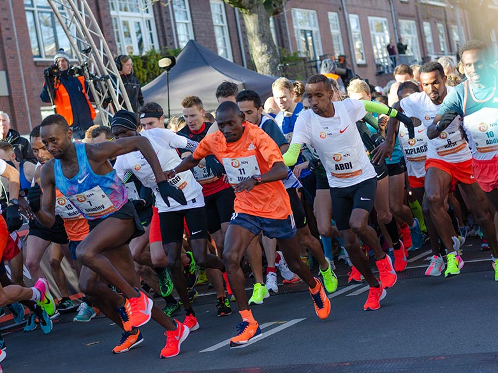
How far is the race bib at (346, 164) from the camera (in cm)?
746.1
